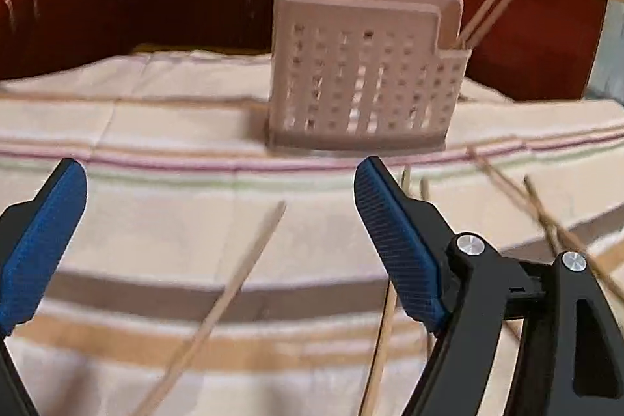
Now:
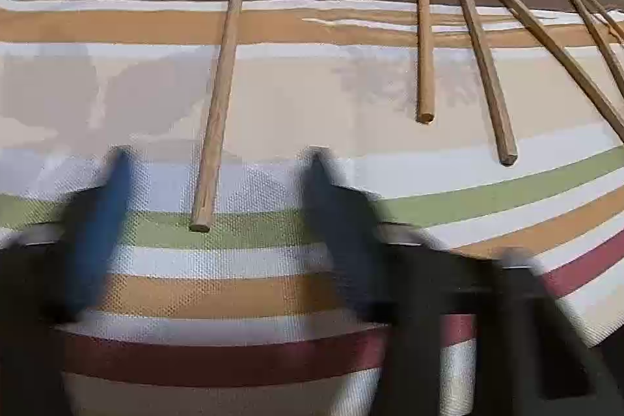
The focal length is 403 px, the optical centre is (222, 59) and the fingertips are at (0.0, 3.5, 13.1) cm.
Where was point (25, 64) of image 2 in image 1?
[34, 369]
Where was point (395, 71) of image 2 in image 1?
[344, 393]
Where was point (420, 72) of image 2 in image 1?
[367, 391]
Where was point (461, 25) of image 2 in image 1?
[420, 331]
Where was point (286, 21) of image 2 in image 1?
[256, 348]
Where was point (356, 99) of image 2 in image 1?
out of view
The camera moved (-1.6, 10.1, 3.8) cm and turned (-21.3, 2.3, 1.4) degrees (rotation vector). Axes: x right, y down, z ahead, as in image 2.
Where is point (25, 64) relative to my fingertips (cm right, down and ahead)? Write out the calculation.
Same point in image 1: (34, 369)
Lens distortion: too large to triangulate
Depth by eye ~ 16.2 cm
Right of the camera ~ -8.7 cm
Down from the camera ~ 0.2 cm
From the fingertips = (right, down, depth) - fingertips = (-8.7, 0.2, 16.2) - (0.0, 3.5, 13.1) = (-8.7, -3.3, 3.1) cm
Is that point where the fingertips would close? no
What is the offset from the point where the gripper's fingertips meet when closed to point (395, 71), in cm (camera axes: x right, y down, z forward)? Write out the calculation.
Same point in image 1: (344, 393)
Lens distortion: too large to triangulate
Depth by eye ~ 16.3 cm
Right of the camera ~ 7.5 cm
Down from the camera ~ 0.5 cm
From the fingertips = (right, down, depth) - fingertips = (7.5, 0.5, 16.3) - (0.0, 3.5, 13.1) = (7.5, -3.0, 3.2) cm
Is that point where the fingertips would close? no
